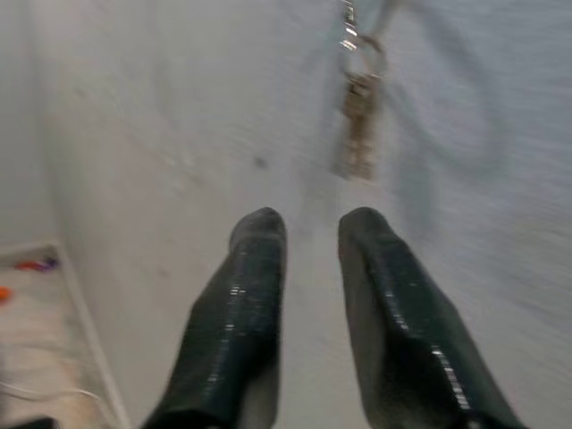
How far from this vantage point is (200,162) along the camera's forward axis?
297mm

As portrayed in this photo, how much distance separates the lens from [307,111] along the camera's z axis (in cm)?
18.5

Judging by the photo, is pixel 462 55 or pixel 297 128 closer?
pixel 462 55

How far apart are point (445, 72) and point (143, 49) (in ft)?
1.08

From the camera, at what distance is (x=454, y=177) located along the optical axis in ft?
0.43

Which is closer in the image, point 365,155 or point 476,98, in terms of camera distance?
point 476,98

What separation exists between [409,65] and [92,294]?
0.96m

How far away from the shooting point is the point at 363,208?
4.29 inches

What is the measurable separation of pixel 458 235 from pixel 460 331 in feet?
0.26

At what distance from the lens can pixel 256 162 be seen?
0.23 m

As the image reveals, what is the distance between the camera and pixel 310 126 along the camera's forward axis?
185mm

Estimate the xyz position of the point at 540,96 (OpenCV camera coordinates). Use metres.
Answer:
(0.074, -0.033, 0.105)

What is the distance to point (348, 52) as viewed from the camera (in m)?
0.16

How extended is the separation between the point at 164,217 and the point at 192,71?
6.37 inches

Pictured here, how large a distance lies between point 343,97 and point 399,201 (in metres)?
0.05

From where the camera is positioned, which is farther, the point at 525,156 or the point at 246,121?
the point at 246,121

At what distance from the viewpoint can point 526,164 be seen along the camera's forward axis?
11.1cm

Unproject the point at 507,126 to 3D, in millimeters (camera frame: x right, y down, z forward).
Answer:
(69, -27, 114)

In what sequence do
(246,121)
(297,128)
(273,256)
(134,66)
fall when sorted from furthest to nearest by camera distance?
(134,66) > (246,121) > (297,128) > (273,256)

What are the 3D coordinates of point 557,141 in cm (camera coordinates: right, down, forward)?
(7.8, -2.0, 10.4)

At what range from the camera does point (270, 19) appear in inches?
7.80

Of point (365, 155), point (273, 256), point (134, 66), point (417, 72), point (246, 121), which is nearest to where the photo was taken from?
point (273, 256)

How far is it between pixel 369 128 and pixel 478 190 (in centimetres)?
5.1
